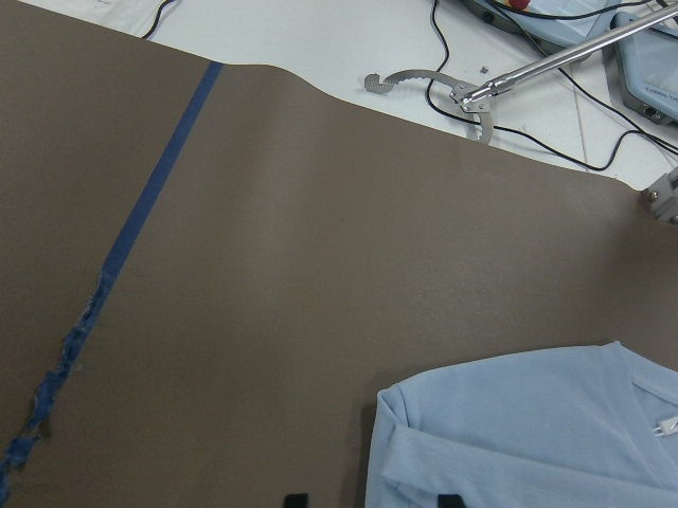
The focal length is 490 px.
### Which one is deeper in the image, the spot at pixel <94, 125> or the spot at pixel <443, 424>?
the spot at pixel <94, 125>

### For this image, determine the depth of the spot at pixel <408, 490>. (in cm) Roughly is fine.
25 cm

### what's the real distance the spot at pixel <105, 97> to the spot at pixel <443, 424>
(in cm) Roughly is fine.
30 cm

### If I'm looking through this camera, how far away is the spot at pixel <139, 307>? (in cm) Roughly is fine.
27 cm

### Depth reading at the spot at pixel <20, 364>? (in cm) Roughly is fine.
24 cm

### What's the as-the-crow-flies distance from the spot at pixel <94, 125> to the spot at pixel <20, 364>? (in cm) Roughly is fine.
16 cm

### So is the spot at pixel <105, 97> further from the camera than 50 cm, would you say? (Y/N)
N

